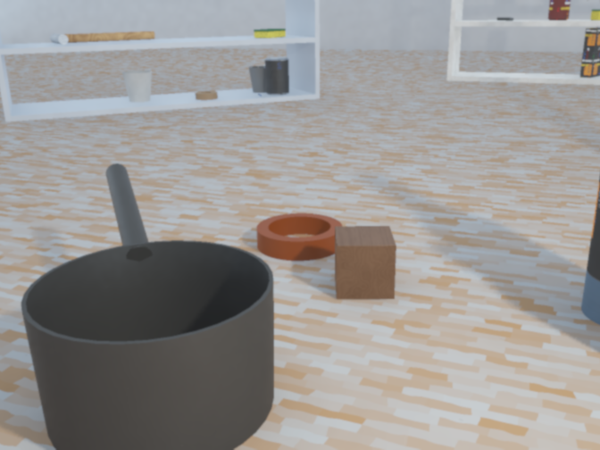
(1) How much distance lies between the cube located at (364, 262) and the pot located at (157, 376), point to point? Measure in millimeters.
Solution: about 288 mm
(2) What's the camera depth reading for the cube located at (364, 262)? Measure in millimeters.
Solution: about 615 mm
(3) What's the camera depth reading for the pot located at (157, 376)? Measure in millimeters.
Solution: about 373 mm
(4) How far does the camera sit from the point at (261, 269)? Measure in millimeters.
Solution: about 477 mm
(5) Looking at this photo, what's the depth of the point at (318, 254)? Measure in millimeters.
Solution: about 728 mm
